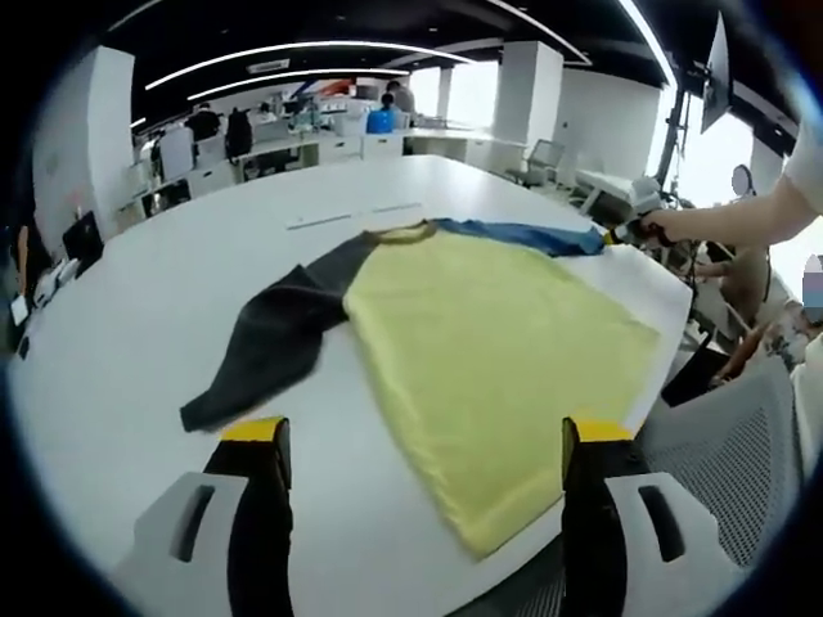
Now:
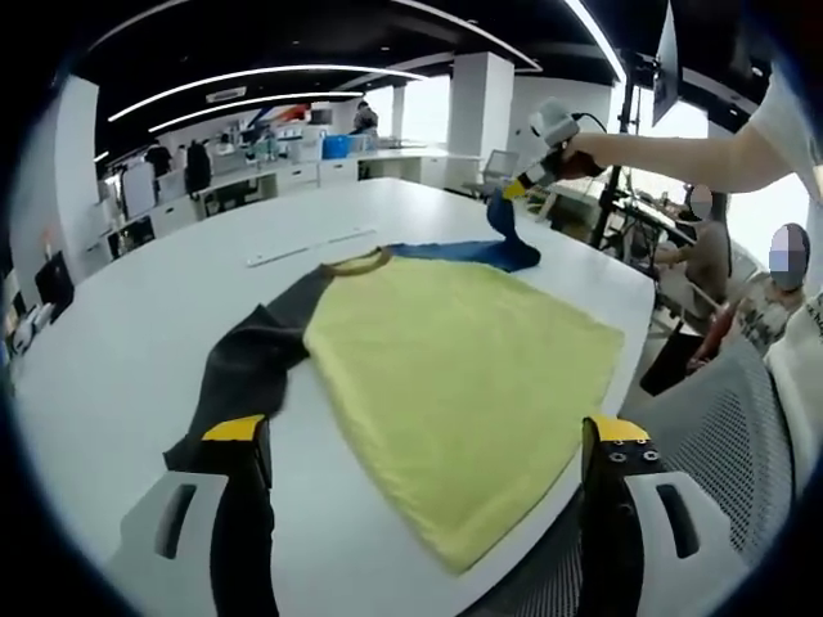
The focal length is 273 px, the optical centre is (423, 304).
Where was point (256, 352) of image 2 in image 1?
[291, 312]
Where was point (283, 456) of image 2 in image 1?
[309, 420]
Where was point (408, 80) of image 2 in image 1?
[455, 62]
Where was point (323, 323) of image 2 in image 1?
[364, 288]
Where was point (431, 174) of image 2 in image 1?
[476, 156]
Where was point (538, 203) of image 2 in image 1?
[580, 197]
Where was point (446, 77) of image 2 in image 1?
[495, 63]
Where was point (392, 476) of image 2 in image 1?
[422, 450]
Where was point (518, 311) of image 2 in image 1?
[561, 298]
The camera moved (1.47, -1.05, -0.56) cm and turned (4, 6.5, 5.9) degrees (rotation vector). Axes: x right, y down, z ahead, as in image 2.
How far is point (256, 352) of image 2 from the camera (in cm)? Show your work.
Match in image 1: (291, 312)
Lens distortion: too large to triangulate
Depth by eye ≈ 26.4 cm
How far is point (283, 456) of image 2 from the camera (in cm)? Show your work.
Match in image 1: (309, 420)
Lens distortion: too large to triangulate
Depth by eye ≈ 18.1 cm
